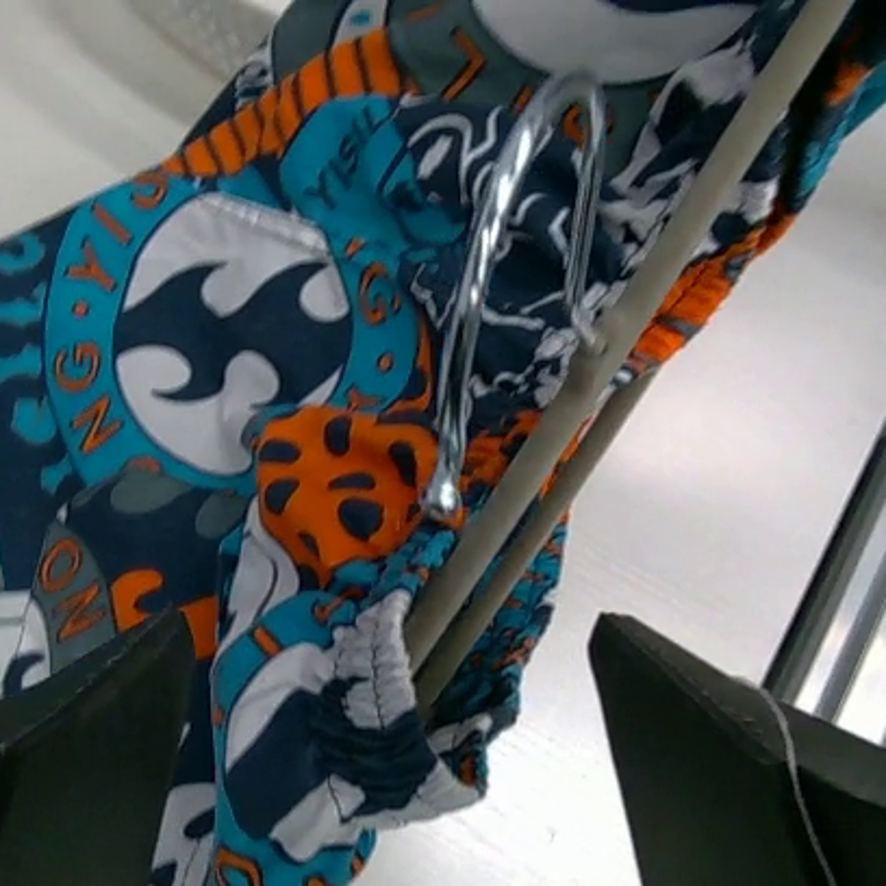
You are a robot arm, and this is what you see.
Q: Does the white basket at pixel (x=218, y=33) sit on the left-hand side of the gripper in this picture? Yes or no?
A: yes
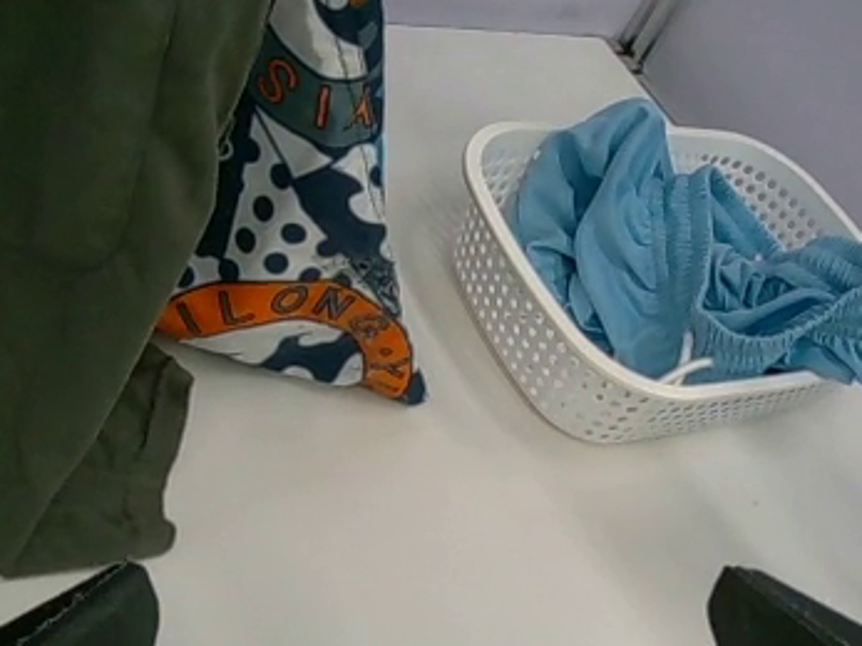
Q: Does the white basket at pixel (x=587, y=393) sit on the left-hand side of the gripper in this picture? Yes or no?
A: no
